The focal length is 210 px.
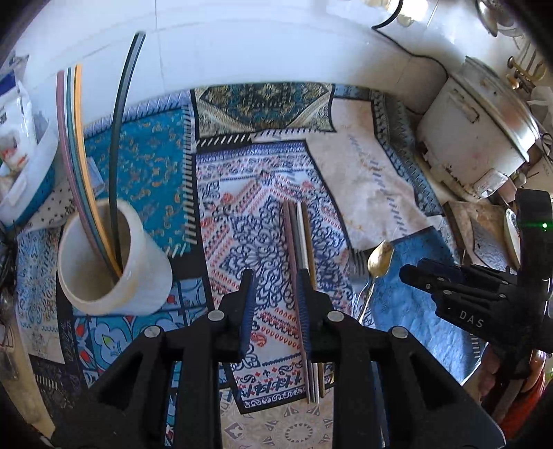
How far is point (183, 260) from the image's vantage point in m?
0.211

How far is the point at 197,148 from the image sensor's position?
11.18 inches

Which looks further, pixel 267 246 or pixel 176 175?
pixel 176 175

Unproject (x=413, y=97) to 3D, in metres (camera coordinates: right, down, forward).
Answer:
(0.314, -0.288, 0.349)

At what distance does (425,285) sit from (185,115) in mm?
394

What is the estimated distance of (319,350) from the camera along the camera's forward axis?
0.062 m

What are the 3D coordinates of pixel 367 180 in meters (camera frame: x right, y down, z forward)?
(0.141, -0.065, 0.305)

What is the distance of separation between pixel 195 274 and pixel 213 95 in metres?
0.262

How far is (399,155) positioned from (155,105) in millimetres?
449

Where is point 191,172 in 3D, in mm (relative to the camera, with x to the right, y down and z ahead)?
(-115, -67, 263)

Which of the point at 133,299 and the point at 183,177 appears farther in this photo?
the point at 183,177

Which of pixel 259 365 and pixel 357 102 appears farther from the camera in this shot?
pixel 357 102

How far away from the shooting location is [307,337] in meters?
0.071

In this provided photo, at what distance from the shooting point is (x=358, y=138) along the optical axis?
0.355 m

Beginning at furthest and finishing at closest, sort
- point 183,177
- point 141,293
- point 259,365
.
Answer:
point 183,177, point 259,365, point 141,293

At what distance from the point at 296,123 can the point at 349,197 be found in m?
0.167

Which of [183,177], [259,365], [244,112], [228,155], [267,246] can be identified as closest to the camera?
[259,365]

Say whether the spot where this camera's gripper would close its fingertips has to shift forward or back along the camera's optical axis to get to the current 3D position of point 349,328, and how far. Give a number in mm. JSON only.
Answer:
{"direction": "back", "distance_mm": 62}

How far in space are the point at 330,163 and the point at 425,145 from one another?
246mm

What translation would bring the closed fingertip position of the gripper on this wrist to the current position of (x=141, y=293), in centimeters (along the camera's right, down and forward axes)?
(-10.4, 2.0, 0.3)

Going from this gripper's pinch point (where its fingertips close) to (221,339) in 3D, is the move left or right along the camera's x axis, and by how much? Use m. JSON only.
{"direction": "left", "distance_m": 0.021}

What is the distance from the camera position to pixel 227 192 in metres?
0.258

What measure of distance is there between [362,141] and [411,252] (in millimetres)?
218

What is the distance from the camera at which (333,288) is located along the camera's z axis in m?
0.222

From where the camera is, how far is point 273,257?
229mm

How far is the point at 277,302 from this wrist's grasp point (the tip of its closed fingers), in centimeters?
9.0

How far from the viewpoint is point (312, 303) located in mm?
87
